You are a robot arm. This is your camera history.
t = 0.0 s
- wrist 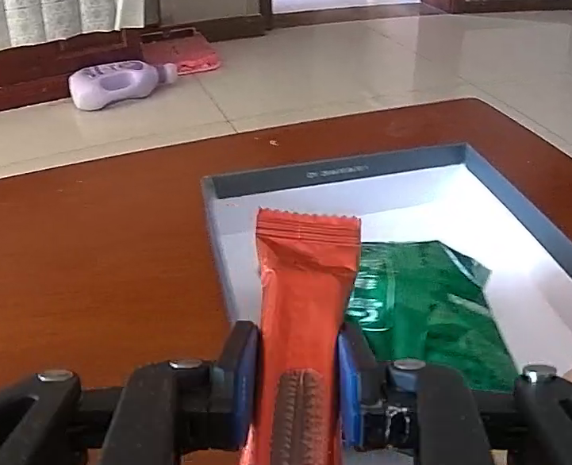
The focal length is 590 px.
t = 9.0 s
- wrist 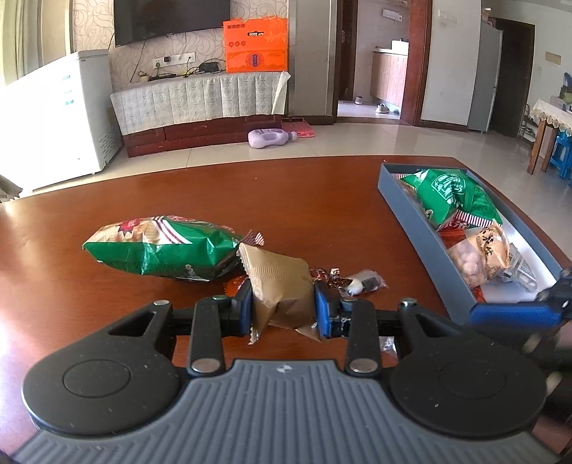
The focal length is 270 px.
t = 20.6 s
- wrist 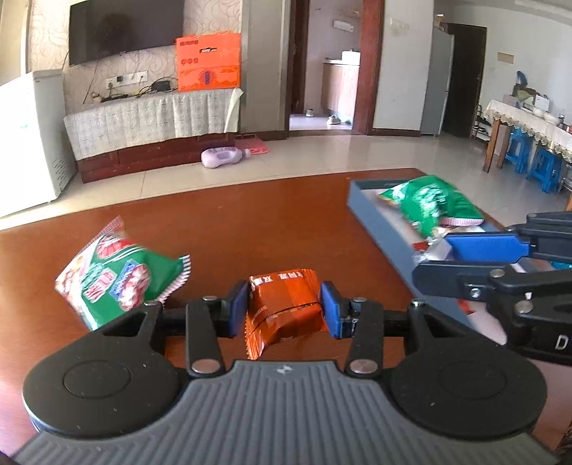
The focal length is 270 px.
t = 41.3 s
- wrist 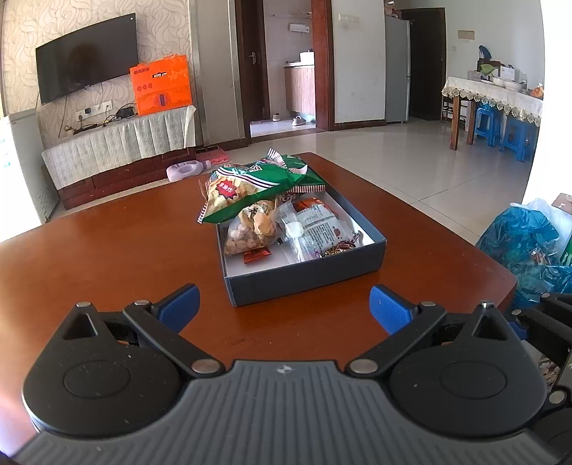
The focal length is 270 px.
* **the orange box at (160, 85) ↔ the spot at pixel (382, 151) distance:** 1.84 m
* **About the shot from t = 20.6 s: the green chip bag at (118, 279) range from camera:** 0.19 m
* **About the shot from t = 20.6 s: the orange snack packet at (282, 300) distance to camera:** 0.12 m
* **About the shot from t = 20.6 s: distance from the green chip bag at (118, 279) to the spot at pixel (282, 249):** 0.18 m
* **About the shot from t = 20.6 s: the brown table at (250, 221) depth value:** 0.35 m
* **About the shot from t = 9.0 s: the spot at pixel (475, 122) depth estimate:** 2.48 m
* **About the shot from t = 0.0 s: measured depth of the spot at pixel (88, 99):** 1.64 m
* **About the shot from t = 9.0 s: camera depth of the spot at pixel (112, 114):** 1.62 m
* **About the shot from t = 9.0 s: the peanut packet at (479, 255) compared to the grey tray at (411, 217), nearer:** the peanut packet
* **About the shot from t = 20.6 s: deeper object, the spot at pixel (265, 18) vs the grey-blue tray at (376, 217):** the spot at pixel (265, 18)
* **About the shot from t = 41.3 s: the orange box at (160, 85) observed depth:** 1.50 m
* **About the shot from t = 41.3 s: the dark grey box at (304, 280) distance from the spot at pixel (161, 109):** 1.84 m
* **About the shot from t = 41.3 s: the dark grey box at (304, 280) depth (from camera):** 0.26 m
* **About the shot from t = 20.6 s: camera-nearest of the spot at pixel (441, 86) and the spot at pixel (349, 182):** the spot at pixel (349, 182)
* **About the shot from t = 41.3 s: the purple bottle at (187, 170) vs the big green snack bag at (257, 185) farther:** the purple bottle
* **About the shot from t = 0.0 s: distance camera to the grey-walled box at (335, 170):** 0.35 m
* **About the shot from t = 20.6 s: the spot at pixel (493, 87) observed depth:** 2.73 m
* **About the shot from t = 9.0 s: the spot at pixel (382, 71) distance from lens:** 2.88 m
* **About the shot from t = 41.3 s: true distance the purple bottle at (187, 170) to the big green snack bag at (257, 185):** 1.65 m
